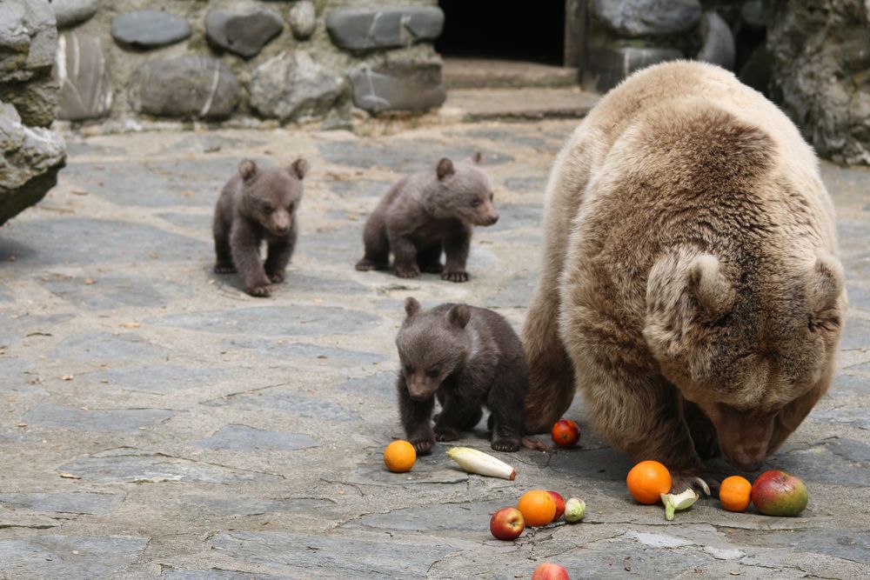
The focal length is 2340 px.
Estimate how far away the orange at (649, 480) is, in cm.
839.8
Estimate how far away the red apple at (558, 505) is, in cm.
791.8
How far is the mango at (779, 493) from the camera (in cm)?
818.0
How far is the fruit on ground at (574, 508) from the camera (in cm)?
791.0
